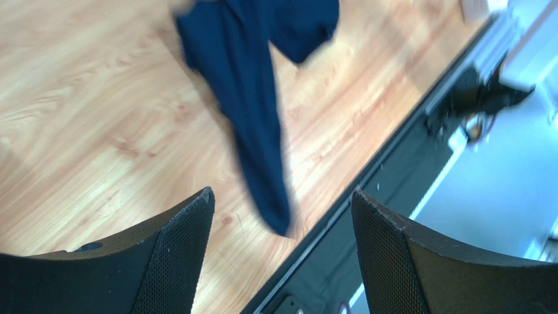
**What's the z-distance of the black rail at (392,170) from the camera? No need to be exact.**
The depth of the black rail at (392,170) is 54 centimetres.

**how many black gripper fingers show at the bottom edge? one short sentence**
There are two.

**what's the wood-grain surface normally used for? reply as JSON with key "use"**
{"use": "working on or putting things on"}

**Tell me the sideways distance I'd have to cover to line up with the black rail at (392,170). No need to be exact.**
To be in line with the black rail at (392,170), the fingertips should slide 21 centimetres to the right.

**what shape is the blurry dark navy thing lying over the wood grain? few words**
long, narrow, uneven strip

